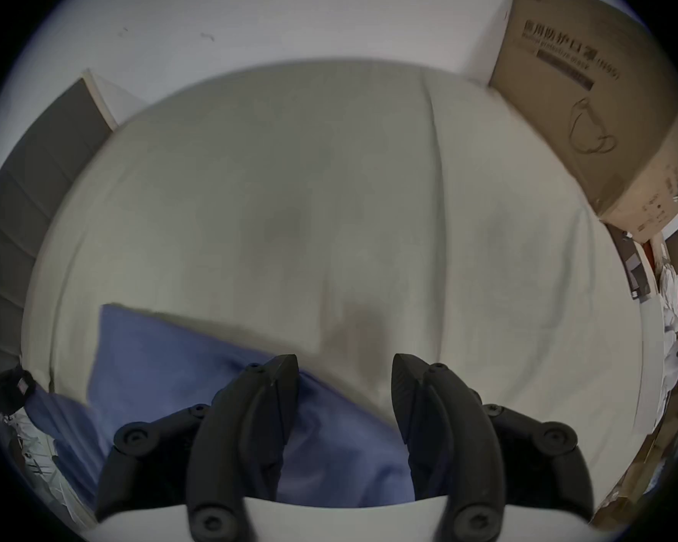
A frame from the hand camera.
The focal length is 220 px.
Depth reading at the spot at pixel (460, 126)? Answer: I'd say 233 mm.
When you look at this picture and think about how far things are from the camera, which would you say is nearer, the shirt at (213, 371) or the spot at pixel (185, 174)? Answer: The shirt at (213, 371), I think.
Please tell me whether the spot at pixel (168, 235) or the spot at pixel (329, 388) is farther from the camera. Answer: The spot at pixel (168, 235) sits farther back.
